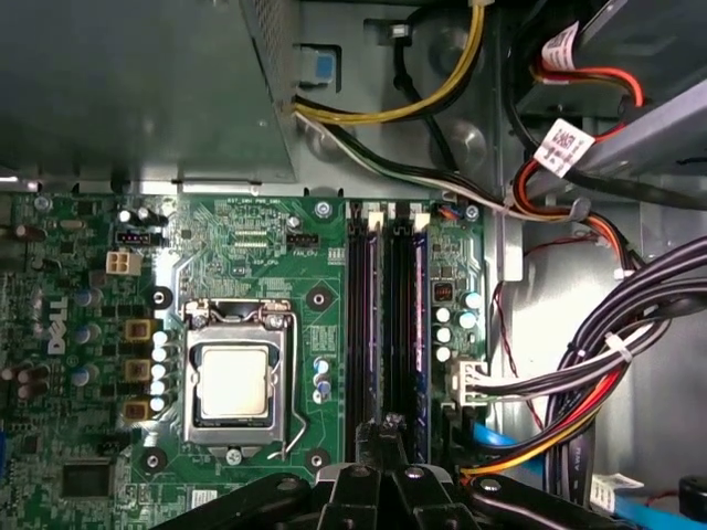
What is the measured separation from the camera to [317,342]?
0.208 meters

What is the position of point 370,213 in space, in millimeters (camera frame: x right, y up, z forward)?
(8, 25, 193)

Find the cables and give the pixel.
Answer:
(528,385)

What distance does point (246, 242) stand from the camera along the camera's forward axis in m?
0.210

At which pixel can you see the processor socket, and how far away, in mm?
(234,381), 199 mm

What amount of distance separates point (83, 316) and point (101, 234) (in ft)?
0.129

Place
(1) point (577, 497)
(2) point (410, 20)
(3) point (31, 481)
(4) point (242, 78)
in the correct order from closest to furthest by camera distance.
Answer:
(4) point (242, 78) < (1) point (577, 497) < (3) point (31, 481) < (2) point (410, 20)

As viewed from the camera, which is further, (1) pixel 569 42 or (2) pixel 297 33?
(2) pixel 297 33

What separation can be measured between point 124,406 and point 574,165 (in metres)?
0.208

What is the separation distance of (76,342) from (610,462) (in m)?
0.274

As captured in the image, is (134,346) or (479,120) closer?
(134,346)

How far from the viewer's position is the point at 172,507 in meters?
0.199

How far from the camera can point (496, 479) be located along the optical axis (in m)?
0.100

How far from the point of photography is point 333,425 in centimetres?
20.5

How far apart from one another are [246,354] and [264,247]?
5.1 centimetres

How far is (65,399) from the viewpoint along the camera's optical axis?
0.658 ft

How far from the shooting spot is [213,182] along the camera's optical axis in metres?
0.214

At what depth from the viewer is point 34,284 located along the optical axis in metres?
0.203

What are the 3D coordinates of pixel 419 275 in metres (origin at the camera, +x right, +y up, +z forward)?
(0.030, -0.002, 0.194)
